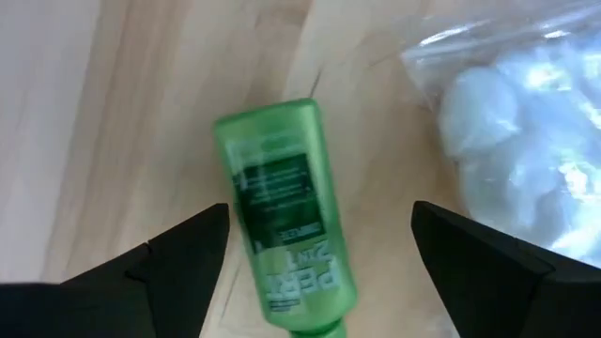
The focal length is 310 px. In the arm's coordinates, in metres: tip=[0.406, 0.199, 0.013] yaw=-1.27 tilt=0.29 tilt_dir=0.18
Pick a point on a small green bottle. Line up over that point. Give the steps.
Small green bottle: pixel (281, 225)
Where the gripper would land: (328, 219)
Offset right in the image ≈ -0.016 m
Offset up in the image ≈ 0.001 m
Image right, in the arm's axes = (cos(yaw), sin(yaw)) = (cos(-1.27), sin(-1.27)) = (0.296, -0.955)
Image up, in the arm's axes = (-sin(yaw), cos(yaw)) = (0.955, 0.296)
Move = offset right × image right + offset up × image up = -0.016 × (0.296, -0.955) + 0.001 × (0.955, 0.296) = (-0.004, 0.016) m
New position = tip + move = (0.406, 0.199) + (-0.004, 0.016) = (0.402, 0.215) m
Distance to move = √((-0.004)² + 0.016²) = 0.016 m
Lined up to begin with (within 0.02 m)? 0.016 < 0.02, so yes
